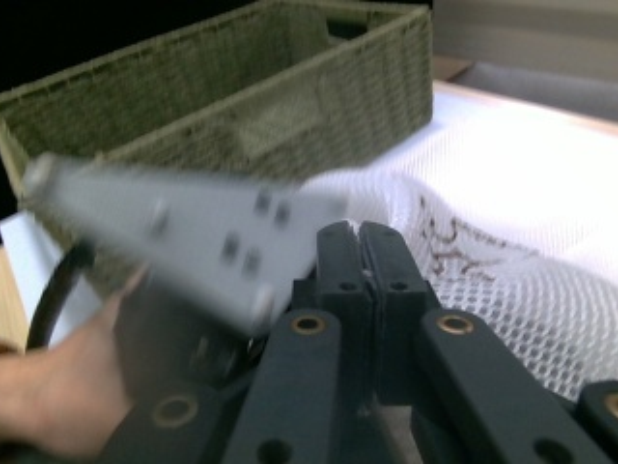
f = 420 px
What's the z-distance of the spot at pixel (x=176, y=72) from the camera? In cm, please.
approx. 52.6 cm
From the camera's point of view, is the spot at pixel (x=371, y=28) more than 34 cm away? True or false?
true
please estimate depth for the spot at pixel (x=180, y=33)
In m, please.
approx. 0.510 m
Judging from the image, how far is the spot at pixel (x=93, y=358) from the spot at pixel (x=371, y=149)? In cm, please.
approx. 32.0 cm
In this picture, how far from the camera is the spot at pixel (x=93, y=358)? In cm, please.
approx. 17.6 cm
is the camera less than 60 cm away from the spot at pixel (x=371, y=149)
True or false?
true
